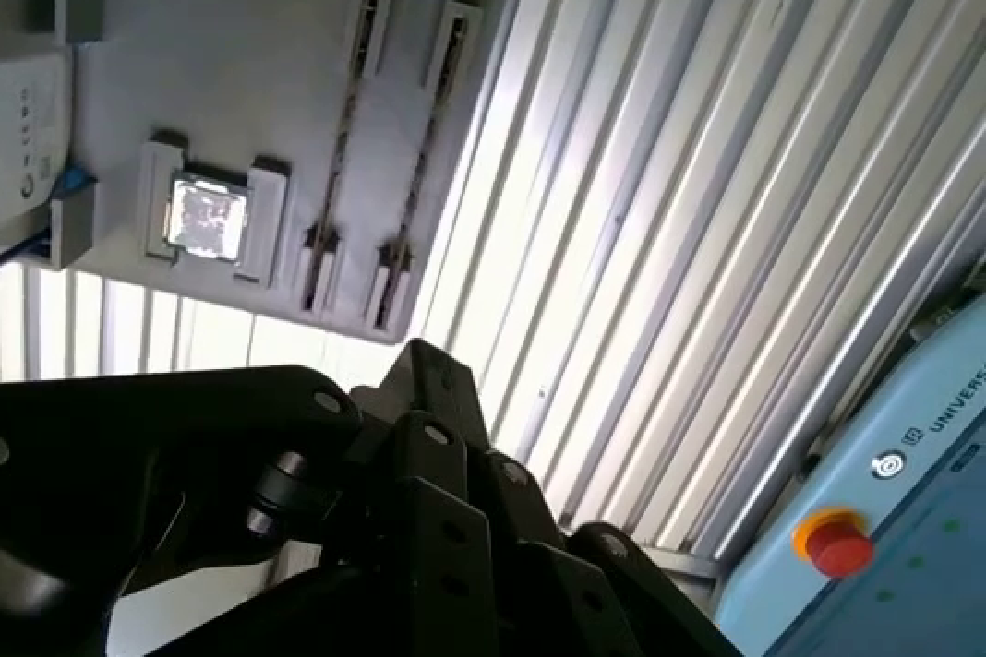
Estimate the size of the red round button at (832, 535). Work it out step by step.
Physical size: about 3.7 cm
Opposite edges: (832, 508), (832, 578)
Apparent size = 578 - 508 = 70 px
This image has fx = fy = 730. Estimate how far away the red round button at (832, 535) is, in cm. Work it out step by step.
Depth = focal length * physical size / apparent size = 730 * 3.7 / 70 = 38.6 cm
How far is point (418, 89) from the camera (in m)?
0.314
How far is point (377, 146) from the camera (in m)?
0.326
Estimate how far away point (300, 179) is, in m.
0.334
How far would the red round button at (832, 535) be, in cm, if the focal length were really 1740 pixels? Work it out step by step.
Depth = focal length * physical size / apparent size = 1740 * 3.7 / 70 = 92.0 cm
